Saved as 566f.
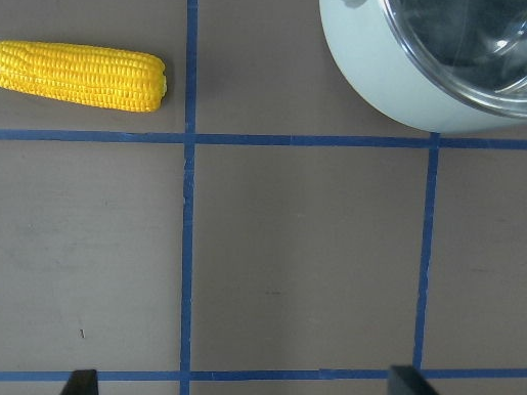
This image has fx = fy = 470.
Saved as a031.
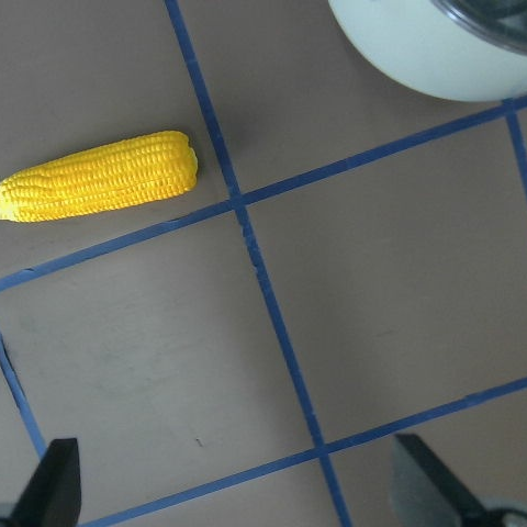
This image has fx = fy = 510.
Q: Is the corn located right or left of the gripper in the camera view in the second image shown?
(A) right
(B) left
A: B
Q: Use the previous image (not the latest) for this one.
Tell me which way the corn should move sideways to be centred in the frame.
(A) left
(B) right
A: B
